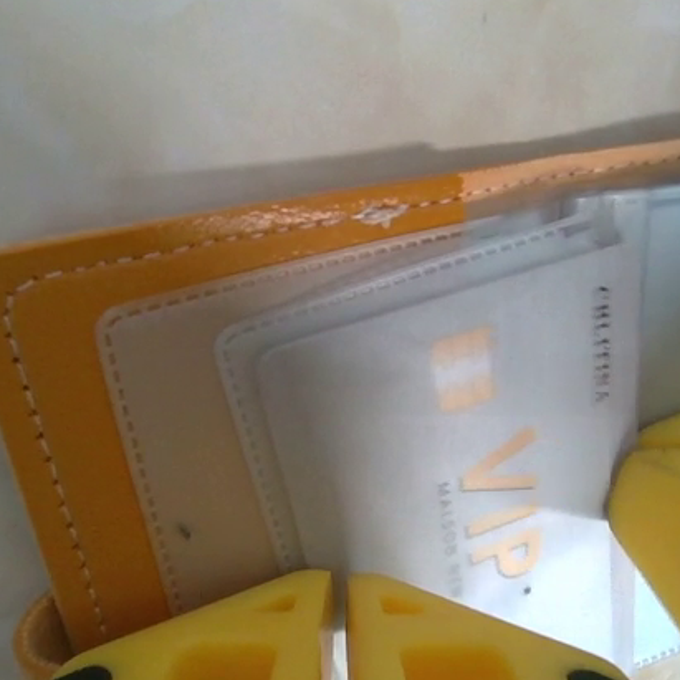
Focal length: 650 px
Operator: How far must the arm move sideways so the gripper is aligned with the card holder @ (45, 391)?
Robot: Should be 1.2in left.
